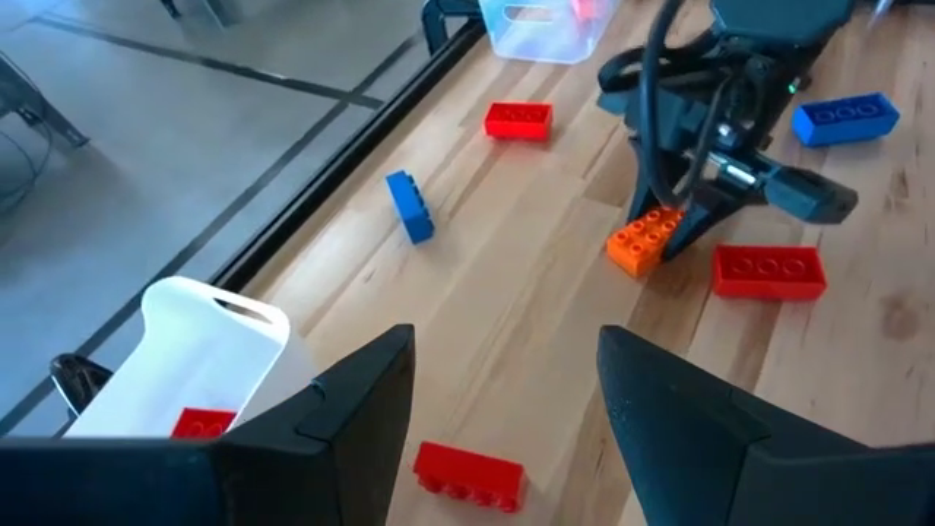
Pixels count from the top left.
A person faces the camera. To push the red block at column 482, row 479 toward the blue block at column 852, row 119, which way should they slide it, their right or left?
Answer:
Left.
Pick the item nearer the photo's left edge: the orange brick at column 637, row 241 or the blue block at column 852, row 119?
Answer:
The orange brick.
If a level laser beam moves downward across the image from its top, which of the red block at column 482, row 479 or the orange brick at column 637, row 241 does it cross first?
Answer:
The orange brick.
